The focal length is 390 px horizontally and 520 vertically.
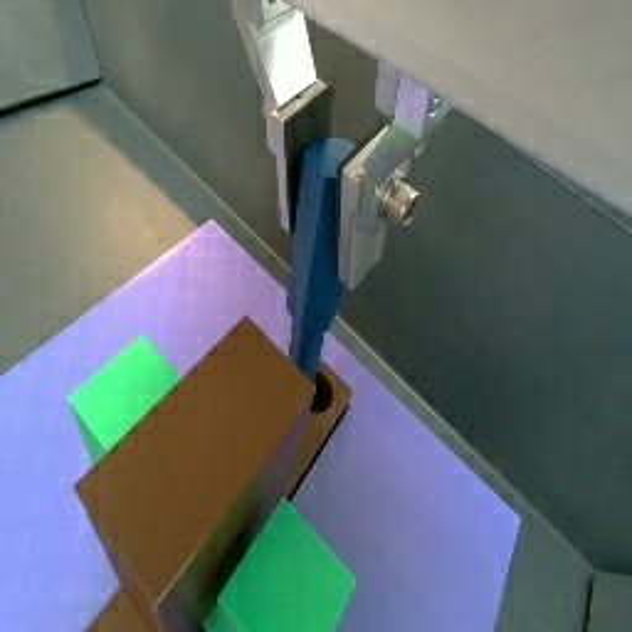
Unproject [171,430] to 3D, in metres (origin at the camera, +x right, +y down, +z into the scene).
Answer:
(-0.036, 0.023, 0.101)

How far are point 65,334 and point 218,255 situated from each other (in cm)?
9.2

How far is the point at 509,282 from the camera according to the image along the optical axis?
245 millimetres

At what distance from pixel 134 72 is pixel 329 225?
333 mm

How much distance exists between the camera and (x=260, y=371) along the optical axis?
0.12 meters

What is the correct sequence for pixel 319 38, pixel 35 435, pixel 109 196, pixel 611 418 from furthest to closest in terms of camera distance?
pixel 109 196
pixel 319 38
pixel 611 418
pixel 35 435

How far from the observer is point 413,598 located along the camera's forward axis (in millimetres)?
171

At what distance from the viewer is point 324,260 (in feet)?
0.48

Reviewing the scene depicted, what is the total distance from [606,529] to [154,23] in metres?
0.46

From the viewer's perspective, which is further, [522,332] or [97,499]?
[522,332]

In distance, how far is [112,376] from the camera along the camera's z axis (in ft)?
0.44

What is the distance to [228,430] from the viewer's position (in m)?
0.10

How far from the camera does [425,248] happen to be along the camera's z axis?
0.27m

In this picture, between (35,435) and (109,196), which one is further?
(109,196)

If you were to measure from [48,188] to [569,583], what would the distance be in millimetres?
442

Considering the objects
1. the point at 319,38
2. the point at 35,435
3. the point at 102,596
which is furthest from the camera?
the point at 319,38

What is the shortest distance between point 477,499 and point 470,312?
3.87 inches

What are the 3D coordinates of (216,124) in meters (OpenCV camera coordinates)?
(-0.081, -0.125, 0.335)

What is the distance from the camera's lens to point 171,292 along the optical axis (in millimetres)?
225

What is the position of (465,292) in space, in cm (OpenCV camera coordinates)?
(10.6, -1.2, 26.1)

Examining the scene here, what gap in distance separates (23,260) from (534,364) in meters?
0.36

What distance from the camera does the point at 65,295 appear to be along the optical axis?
27.0 centimetres

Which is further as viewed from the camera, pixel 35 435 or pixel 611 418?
pixel 611 418
